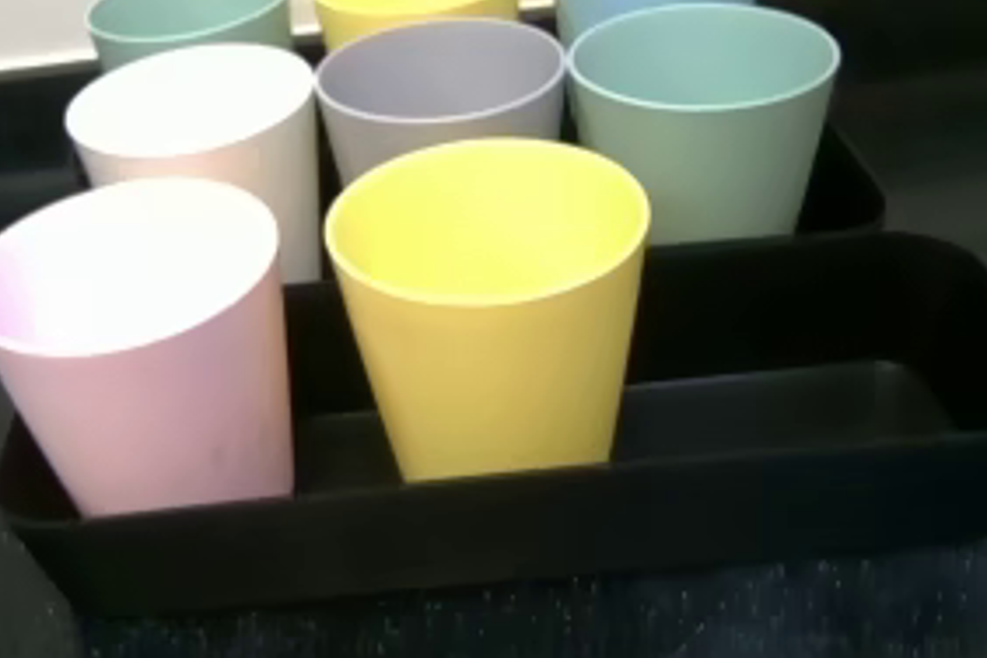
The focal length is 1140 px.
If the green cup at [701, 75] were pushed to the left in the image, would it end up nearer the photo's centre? yes
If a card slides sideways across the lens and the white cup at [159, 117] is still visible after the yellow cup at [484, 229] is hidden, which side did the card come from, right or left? right
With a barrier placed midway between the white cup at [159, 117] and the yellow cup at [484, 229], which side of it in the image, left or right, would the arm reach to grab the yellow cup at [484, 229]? right
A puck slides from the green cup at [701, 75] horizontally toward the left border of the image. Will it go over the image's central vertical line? yes
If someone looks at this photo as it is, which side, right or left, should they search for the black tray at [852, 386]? right
